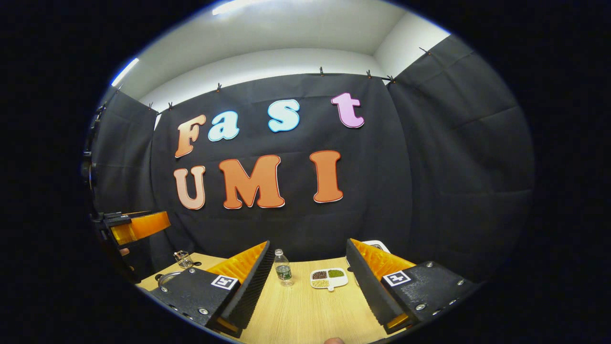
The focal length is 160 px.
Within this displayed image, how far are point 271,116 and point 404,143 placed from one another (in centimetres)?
84.5

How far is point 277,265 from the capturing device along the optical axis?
486 mm

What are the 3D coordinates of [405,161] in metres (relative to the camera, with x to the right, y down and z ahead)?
(0.622, -0.100, 0.813)

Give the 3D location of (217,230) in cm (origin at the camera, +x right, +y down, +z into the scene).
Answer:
(-53.6, 37.2, 76.3)

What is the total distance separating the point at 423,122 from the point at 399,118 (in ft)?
0.71

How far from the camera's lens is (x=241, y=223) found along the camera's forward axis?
2.522 ft

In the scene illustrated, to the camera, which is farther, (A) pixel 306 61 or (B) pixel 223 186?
(A) pixel 306 61

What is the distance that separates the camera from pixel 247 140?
80.3cm

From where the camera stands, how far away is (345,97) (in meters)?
0.84

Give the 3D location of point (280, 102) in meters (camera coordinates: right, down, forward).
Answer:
(-0.156, -0.504, 0.826)

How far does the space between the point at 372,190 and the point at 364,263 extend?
780 mm

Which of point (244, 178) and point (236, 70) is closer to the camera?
point (244, 178)

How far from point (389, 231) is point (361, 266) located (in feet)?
2.90

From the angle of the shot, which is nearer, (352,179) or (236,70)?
(352,179)

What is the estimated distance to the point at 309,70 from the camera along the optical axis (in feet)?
3.76

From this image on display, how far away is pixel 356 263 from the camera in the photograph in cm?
10.4

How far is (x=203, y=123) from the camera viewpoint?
2.644 feet

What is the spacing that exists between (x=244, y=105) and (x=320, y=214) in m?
0.87

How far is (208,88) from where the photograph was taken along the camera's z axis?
3.209 ft

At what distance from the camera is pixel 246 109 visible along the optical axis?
822mm

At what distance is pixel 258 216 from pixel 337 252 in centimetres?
50.5
